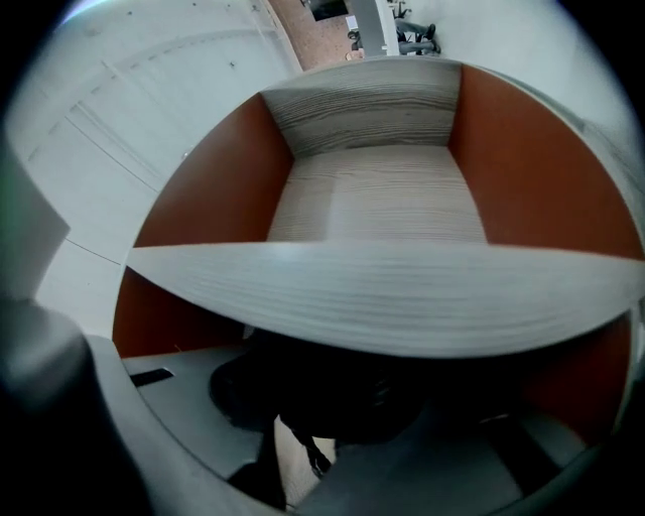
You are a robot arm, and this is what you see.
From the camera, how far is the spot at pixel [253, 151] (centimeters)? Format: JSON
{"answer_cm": 15.9}
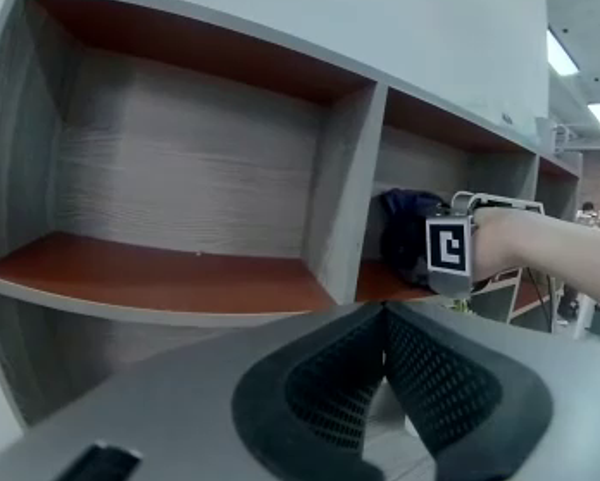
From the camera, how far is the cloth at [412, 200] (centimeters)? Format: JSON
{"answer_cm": 33.5}
